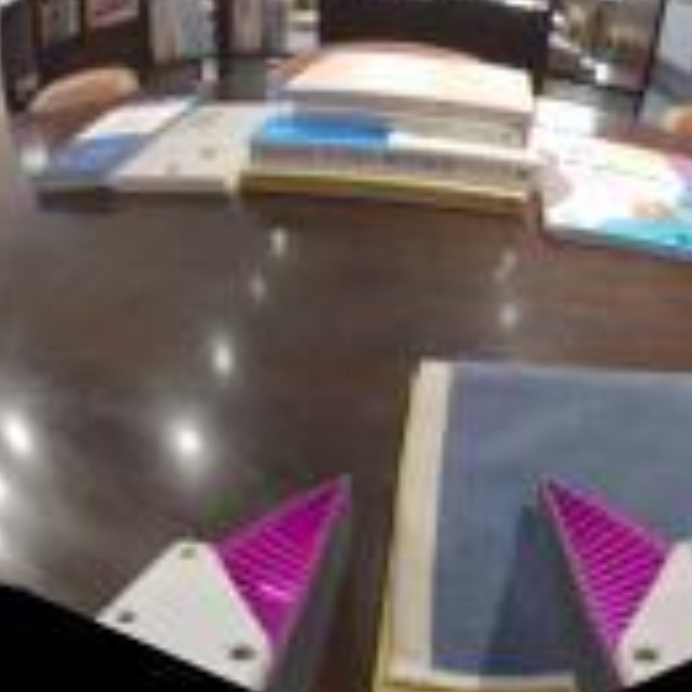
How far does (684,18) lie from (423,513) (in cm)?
516.3

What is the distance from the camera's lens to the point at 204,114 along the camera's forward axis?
533 millimetres

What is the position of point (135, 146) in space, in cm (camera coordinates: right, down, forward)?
(-25.1, -21.4, 45.6)

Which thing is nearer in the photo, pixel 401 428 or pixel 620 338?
pixel 401 428

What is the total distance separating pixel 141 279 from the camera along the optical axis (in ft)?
1.084

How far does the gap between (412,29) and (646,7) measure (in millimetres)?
837

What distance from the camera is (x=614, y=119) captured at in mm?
582

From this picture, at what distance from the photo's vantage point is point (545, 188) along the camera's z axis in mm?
379

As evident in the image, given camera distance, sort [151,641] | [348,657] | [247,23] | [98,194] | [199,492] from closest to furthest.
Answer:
[151,641] < [348,657] < [199,492] < [98,194] < [247,23]

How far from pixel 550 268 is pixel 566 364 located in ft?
0.316

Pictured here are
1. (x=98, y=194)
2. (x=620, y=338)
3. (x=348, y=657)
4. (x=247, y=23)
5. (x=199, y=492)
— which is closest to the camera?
(x=348, y=657)

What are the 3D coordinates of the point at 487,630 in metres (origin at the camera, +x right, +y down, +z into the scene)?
(0.048, 0.112, 0.150)

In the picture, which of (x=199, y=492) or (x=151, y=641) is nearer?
(x=151, y=641)

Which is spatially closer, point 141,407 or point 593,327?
point 141,407

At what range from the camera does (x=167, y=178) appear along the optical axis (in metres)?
0.415

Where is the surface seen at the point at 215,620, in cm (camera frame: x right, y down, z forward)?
(-2.9, 5.6, 8.0)

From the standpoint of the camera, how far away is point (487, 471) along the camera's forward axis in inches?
7.79

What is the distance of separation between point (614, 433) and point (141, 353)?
0.278 metres

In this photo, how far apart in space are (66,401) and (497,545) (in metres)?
0.256

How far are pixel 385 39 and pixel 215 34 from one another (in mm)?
631

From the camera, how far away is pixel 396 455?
0.740ft

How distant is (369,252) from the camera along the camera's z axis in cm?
33.9

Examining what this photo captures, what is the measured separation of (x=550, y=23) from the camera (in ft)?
3.507
